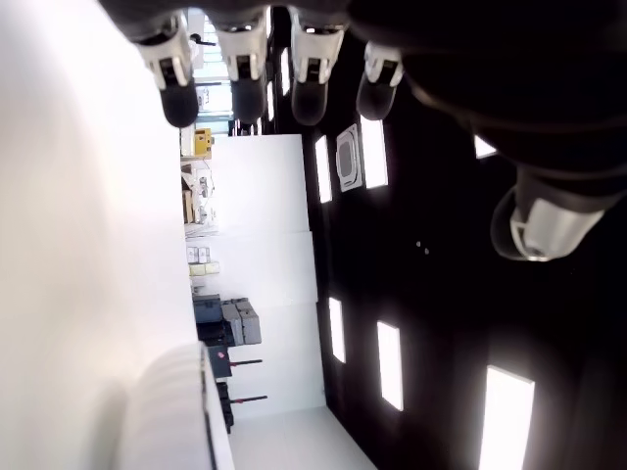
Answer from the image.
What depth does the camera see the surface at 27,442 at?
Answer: about 55 millimetres
